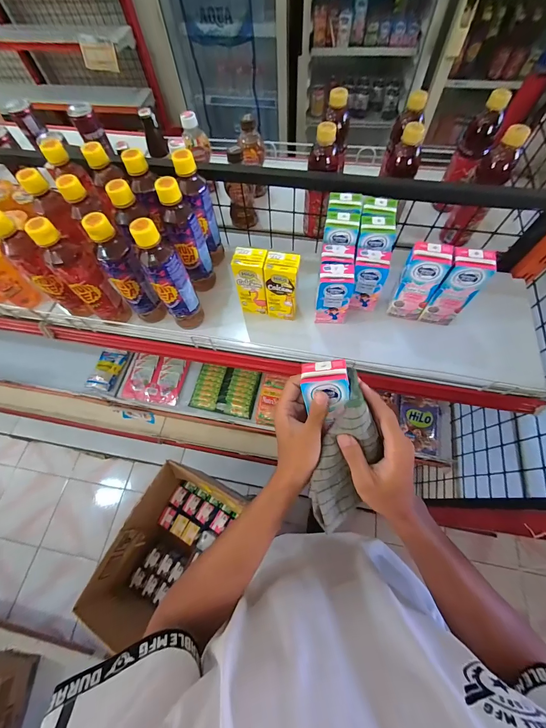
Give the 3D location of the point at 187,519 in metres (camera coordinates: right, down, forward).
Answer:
(-0.243, 0.442, 0.836)

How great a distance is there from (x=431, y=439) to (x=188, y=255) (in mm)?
671

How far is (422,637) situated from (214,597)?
0.220m

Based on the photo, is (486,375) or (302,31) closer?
(486,375)

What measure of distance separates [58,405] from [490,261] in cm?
142.4

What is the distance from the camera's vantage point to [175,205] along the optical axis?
416 mm

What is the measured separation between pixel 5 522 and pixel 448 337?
1.974 meters

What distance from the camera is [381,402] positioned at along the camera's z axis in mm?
327

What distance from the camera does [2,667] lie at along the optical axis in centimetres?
95.8

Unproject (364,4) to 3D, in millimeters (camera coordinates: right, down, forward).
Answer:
(355, -1382, 1102)

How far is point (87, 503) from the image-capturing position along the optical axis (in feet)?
4.584

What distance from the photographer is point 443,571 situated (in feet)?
1.112

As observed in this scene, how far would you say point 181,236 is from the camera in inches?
17.44

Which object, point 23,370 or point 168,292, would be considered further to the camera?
point 23,370

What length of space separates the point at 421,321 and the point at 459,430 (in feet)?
1.395

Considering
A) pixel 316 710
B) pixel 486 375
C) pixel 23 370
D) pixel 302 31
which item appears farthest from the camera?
pixel 302 31

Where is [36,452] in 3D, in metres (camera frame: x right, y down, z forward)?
(-1.253, 0.467, 1.550)

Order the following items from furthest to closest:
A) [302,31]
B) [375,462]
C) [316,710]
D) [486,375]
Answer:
[302,31]
[486,375]
[375,462]
[316,710]

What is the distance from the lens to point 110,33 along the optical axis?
5.491ft

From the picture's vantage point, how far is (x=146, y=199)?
462 millimetres

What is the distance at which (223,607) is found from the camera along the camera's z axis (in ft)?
1.125

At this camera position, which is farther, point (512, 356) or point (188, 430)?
point (188, 430)

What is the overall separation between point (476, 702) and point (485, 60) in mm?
1891
